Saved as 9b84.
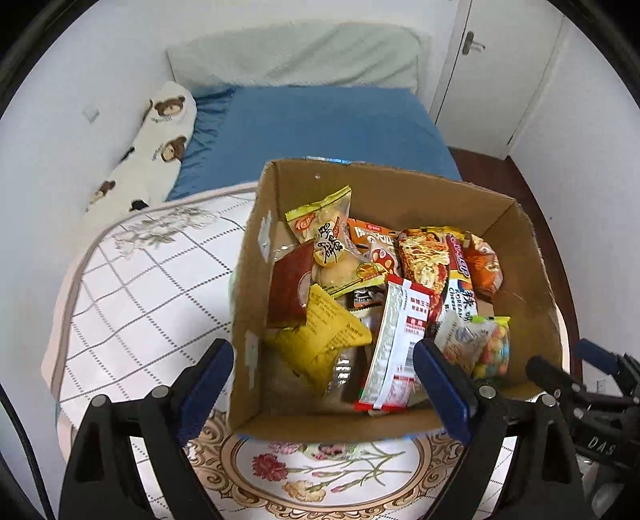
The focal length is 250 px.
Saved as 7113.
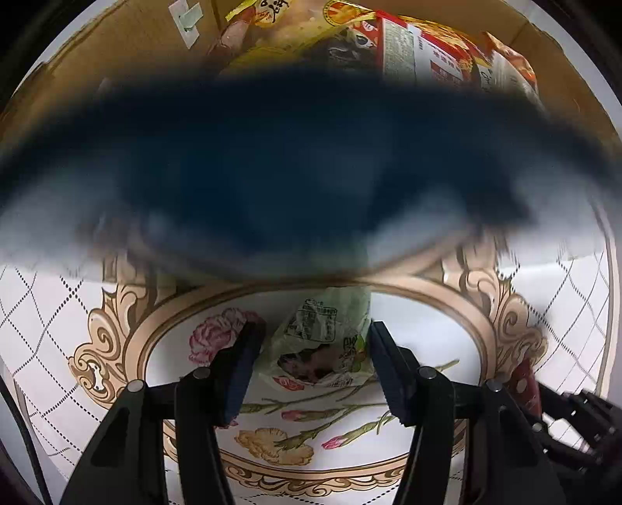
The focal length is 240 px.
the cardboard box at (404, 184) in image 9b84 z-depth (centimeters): 26.1
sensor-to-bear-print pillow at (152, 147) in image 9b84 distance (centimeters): 86.0
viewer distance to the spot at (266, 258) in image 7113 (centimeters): 11.4
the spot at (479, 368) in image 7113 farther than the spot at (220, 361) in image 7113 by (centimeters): 4.0
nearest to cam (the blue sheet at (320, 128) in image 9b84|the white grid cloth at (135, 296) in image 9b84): white grid cloth
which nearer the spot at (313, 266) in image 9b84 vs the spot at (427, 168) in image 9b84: spot at (313, 266) in image 9b84
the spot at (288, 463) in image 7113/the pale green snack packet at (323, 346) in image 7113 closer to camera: pale green snack packet at (323, 346) in image 7113
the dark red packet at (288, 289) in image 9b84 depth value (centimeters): 25.7
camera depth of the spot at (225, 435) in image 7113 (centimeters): 12.6
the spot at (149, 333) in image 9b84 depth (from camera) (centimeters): 24.6
